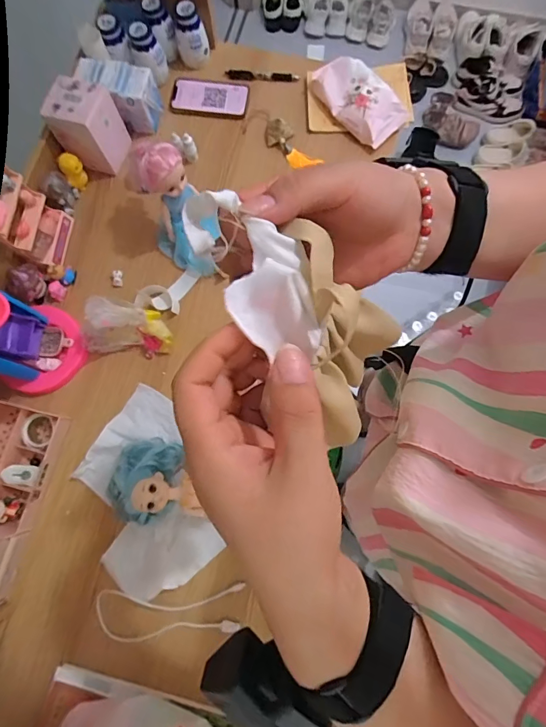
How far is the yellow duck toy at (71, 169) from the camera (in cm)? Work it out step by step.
Edges: (60, 153), (85, 188)
Real span across the view ≈ 7.7 cm
Span in pixels = √((85 - 60)² + (188 - 153)²) = 43 px
Focal length ≈ 400 px
Depth = focal length · real span / span in pixels = 400 · 7.7 / 43 = 71.6 cm
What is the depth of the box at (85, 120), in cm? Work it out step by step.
Edges: (49, 90), (127, 154)
Real span across the view ≈ 17.7 cm
Span in pixels = √((127 - 49)² + (154 - 90)²) = 101 px
Depth = focal length · real span / span in pixels = 400 · 17.7 / 101 = 70.1 cm
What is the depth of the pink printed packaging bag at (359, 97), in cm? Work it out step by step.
Edges: (318, 68), (395, 132)
Real span across the view ≈ 18.9 cm
Span in pixels = √((395 - 318)² + (132 - 68)²) = 100 px
Depth = focal length · real span / span in pixels = 400 · 18.9 / 100 = 75.6 cm
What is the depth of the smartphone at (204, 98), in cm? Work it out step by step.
Edges: (171, 94), (248, 102)
Real span across the view ≈ 15.1 cm
Span in pixels = √((248 - 171)² + (102 - 94)²) = 77 px
Depth = focal length · real span / span in pixels = 400 · 15.1 / 77 = 78.4 cm
